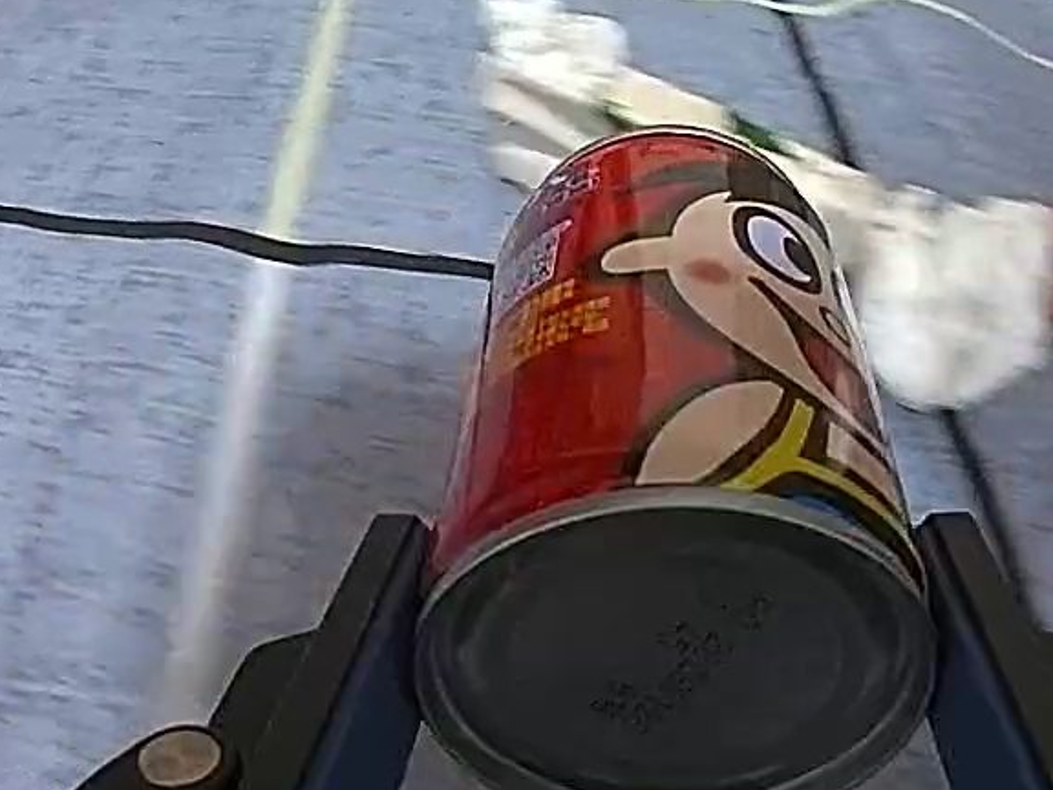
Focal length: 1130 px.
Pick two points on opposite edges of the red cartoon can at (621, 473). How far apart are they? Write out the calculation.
Physical size ≈ 4.4 cm
Edges: (462, 447), (906, 520)
Size in the image = √((906 − 462)² + (520 − 447)²) = 450 px
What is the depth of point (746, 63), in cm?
36.7
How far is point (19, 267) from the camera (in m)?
0.22
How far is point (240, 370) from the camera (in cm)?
21.9
